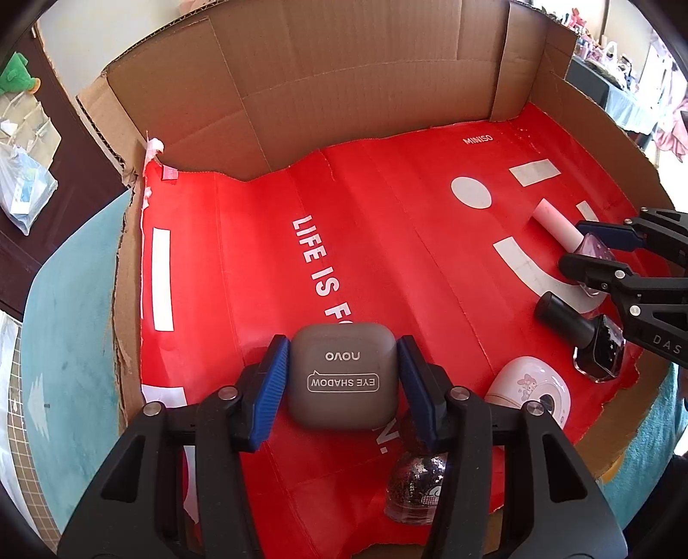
larger camera distance pixel x=357, y=427 or pixel x=190, y=153 ... Pixel x=190, y=153
which farther pixel x=288, y=223 or pixel x=282, y=338 ... Pixel x=288, y=223
pixel x=158, y=95 camera range ... 99 mm
greater camera distance (pixel x=446, y=222, pixel x=492, y=135) ... Pixel x=492, y=135
